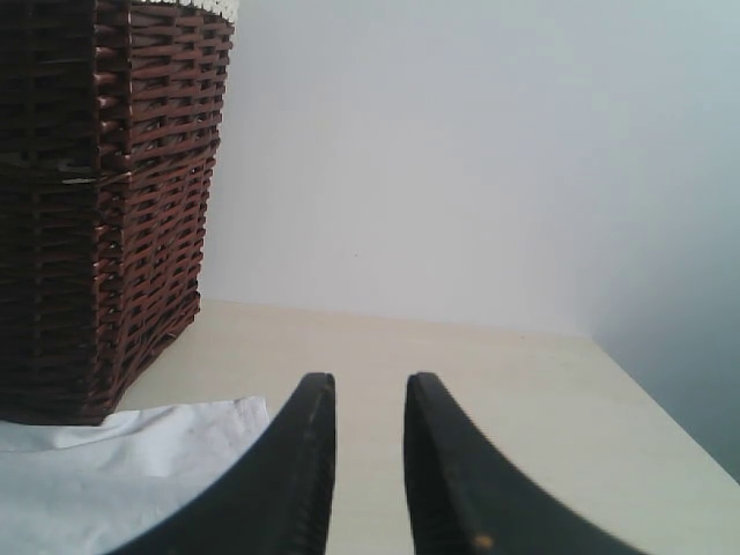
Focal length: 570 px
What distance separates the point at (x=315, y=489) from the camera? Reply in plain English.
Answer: The depth of the point at (x=315, y=489) is 3.3 inches.
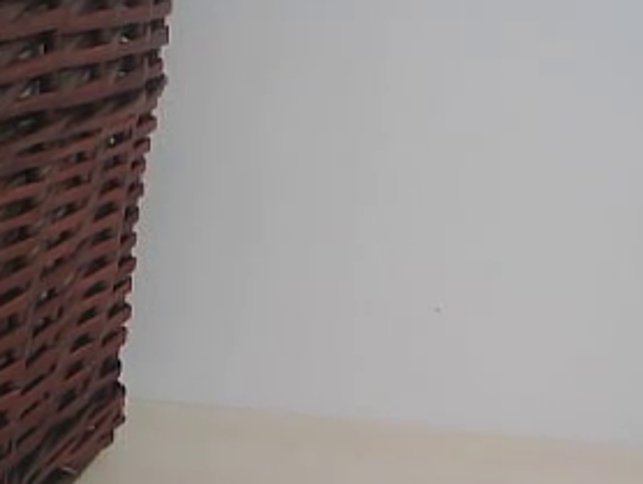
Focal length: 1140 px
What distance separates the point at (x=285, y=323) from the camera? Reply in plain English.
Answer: The depth of the point at (x=285, y=323) is 25.6 inches.
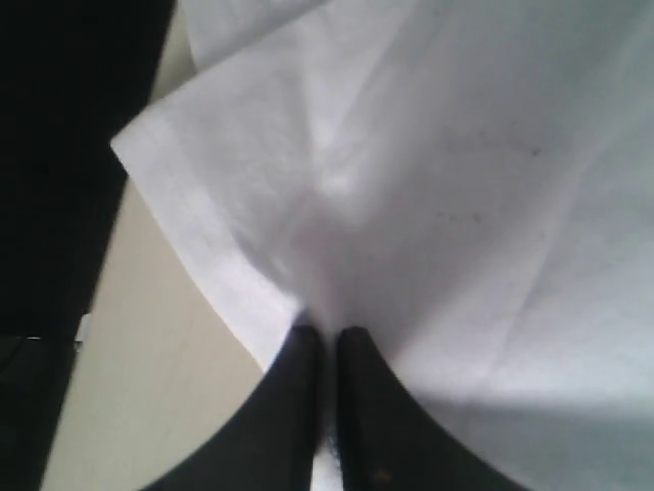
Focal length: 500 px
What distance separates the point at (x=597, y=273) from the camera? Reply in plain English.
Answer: The depth of the point at (x=597, y=273) is 4.6 inches.
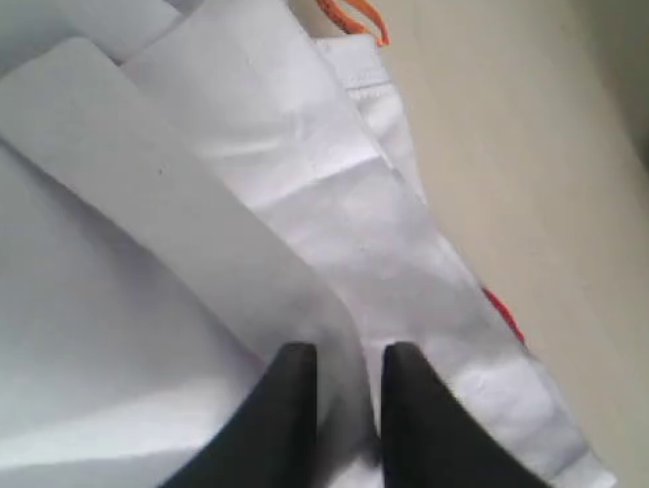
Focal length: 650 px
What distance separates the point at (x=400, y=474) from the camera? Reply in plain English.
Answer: The depth of the point at (x=400, y=474) is 3.9 inches.
